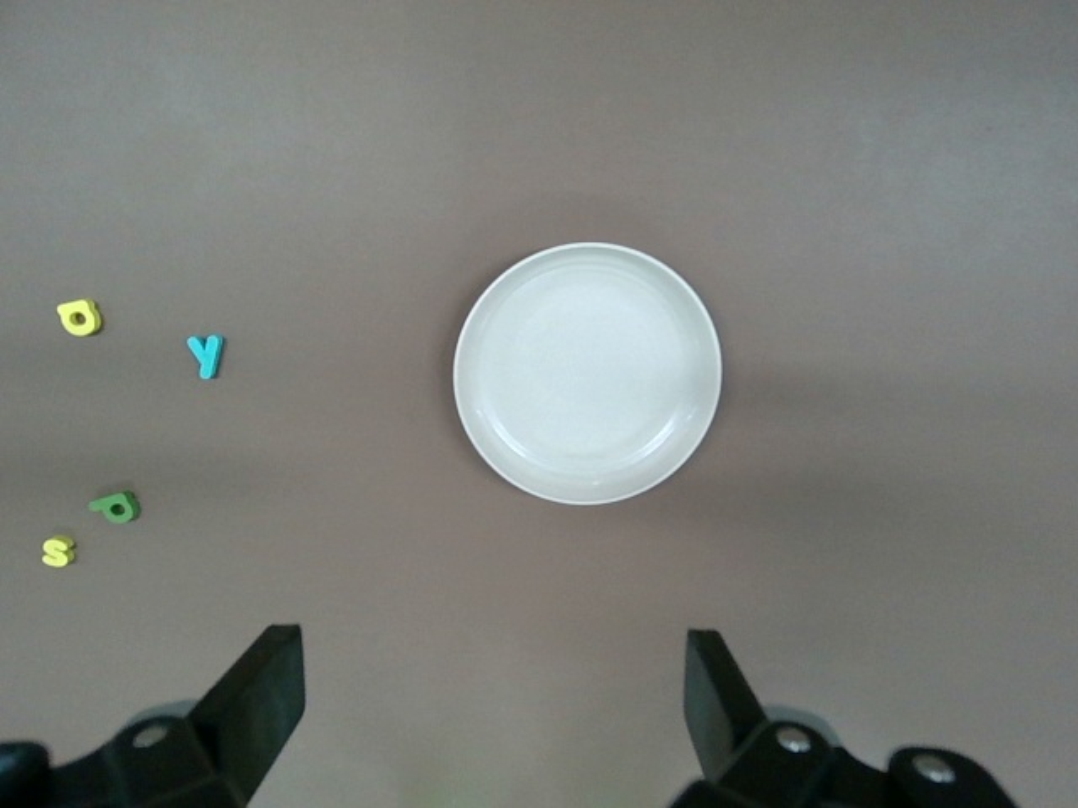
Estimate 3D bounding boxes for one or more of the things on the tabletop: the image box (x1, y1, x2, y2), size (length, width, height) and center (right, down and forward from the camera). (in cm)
1. white plate: [455, 242, 721, 505], [19.3, 19.2, 2.0], [3.7, -2.0, 49.6] cm

